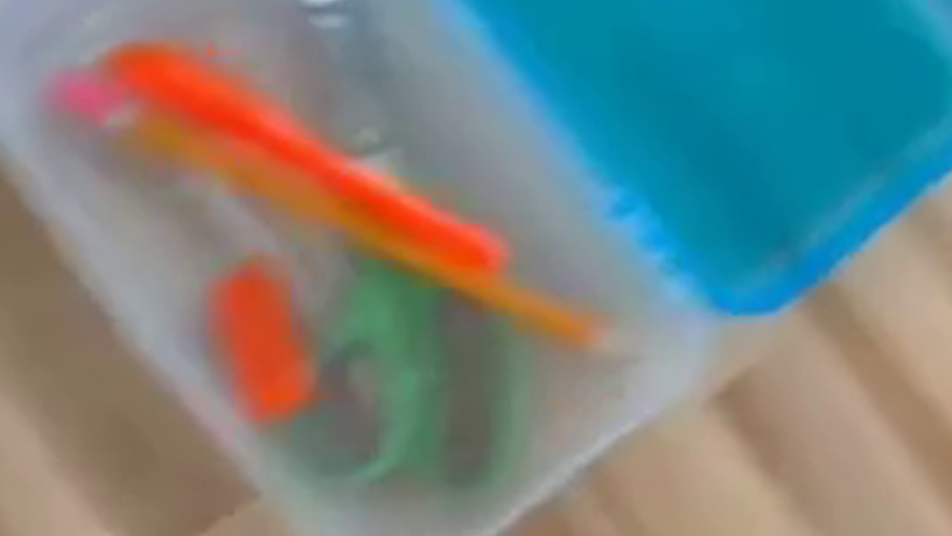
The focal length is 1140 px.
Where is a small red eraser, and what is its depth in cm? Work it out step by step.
Location: (257, 334)
Endpoints: (241, 268), (286, 419)
Apparent size = √((286 − 241)² + (419 − 268)²) = 158 px
Real size ≈ 5.0 cm
Depth = focal length × real size ÷ apparent size = 1140 × 5.0 ÷ 158 = 36.1 cm
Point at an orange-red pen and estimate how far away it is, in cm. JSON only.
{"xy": [313, 162], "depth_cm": 35.1}
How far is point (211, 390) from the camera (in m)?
0.36
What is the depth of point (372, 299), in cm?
35.7
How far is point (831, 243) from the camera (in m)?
0.37
